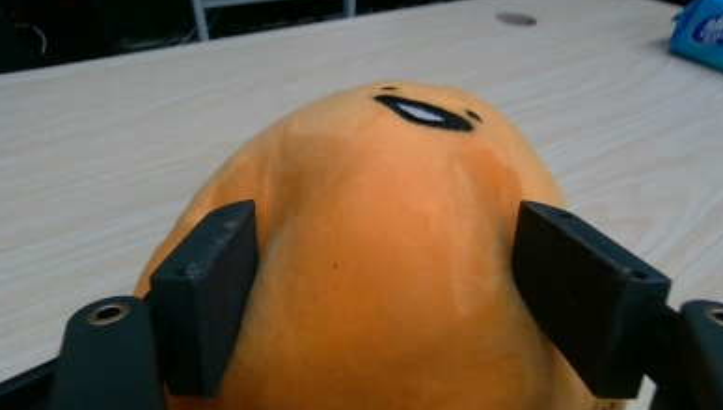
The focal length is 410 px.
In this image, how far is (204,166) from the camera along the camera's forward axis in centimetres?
25.1

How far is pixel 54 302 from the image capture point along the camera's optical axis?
0.574ft

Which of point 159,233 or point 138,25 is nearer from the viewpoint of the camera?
point 159,233

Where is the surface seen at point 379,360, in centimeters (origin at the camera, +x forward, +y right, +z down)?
(8.1, 0.3, 3.1)

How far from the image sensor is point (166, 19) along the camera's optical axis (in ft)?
6.414

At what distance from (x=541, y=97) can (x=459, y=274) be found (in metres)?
0.302

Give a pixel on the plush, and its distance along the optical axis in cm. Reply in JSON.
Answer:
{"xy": [375, 278], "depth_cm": 8.4}

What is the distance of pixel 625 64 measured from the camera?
40.1 centimetres

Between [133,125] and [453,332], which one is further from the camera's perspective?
[133,125]

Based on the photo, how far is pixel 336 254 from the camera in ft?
0.283

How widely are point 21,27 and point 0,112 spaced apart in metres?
1.515

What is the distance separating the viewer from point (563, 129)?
305mm

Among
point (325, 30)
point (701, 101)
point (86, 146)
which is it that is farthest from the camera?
point (325, 30)

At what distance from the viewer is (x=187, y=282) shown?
0.213ft

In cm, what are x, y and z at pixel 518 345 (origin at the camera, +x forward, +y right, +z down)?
(8.6, 3.3, 3.0)

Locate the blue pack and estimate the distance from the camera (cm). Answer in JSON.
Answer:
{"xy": [714, 27], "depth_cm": 38.6}

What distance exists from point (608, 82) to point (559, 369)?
36.5 centimetres

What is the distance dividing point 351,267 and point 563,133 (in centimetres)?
27.1

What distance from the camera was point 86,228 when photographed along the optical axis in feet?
0.685
